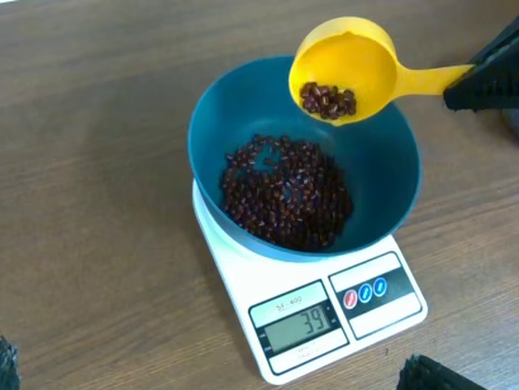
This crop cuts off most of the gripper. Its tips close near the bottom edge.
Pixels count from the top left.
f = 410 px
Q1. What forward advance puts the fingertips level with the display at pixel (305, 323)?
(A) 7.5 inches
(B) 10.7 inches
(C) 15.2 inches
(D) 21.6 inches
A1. (A) 7.5 inches

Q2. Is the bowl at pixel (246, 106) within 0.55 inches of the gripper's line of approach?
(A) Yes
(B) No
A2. (B) No

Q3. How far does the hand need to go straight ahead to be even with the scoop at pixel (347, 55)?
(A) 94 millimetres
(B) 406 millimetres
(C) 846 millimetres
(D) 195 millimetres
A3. (D) 195 millimetres

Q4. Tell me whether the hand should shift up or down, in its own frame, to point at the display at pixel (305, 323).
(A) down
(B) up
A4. (A) down

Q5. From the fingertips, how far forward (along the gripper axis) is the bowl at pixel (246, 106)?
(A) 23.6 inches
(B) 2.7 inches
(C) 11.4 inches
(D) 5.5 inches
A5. (C) 11.4 inches

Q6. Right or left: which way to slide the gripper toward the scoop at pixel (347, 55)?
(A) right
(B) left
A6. (A) right

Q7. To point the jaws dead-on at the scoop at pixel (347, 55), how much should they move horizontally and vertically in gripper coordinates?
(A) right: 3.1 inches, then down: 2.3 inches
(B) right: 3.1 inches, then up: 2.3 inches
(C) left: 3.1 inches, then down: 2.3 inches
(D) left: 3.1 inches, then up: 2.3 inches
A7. (B) right: 3.1 inches, then up: 2.3 inches

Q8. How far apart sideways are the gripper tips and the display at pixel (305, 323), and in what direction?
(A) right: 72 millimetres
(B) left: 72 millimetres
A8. (A) right: 72 millimetres

